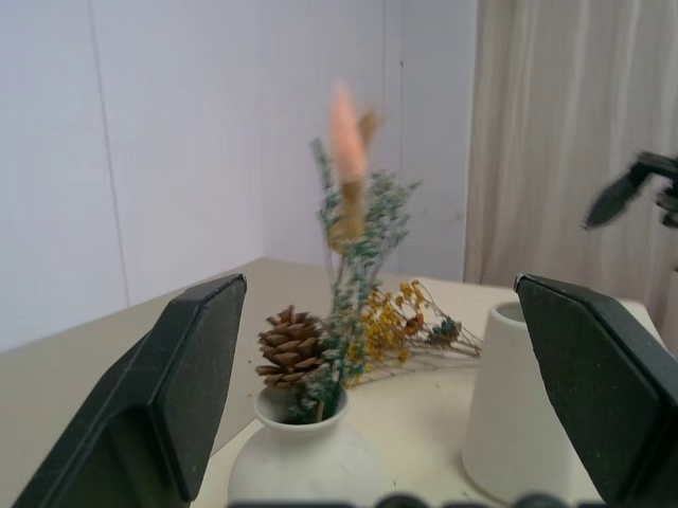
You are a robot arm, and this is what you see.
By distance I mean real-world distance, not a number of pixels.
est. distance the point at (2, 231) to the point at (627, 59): 146.1 cm
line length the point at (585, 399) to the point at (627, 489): 1.5 cm
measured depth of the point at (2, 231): 52.0 cm
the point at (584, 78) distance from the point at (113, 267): 130.8 cm
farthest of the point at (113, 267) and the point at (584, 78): the point at (584, 78)
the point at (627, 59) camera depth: 113.5 cm
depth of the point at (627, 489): 6.6 cm
